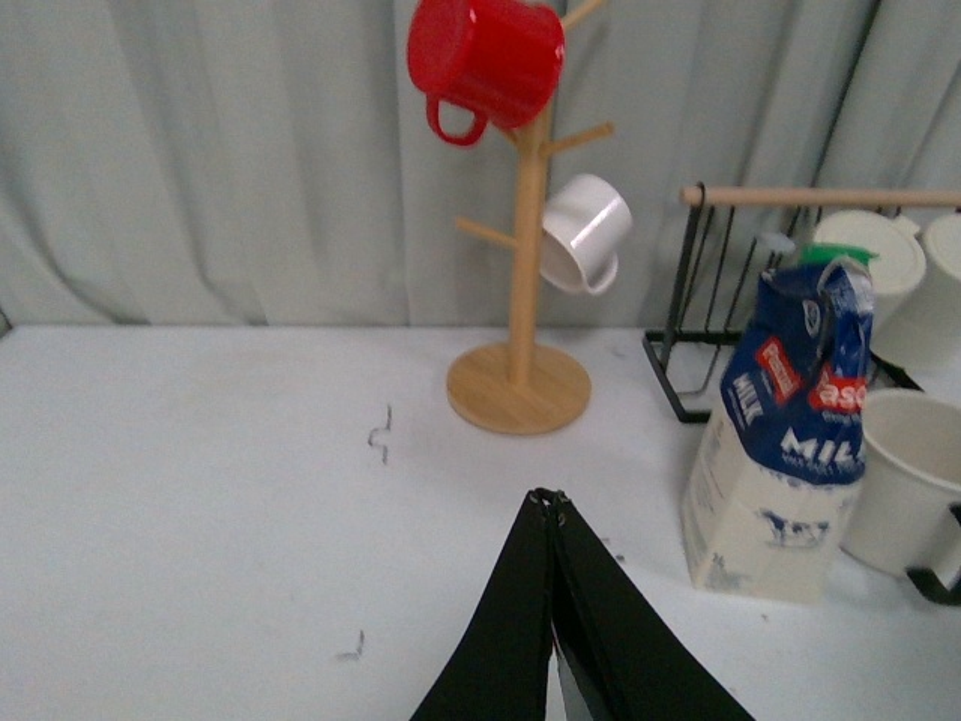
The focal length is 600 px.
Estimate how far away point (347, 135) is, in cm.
48.1
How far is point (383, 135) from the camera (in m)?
0.484
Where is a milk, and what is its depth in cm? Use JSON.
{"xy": [781, 436], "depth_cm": 28.2}
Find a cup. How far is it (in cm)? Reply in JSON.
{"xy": [915, 481], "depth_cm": 33.4}
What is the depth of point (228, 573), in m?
0.374
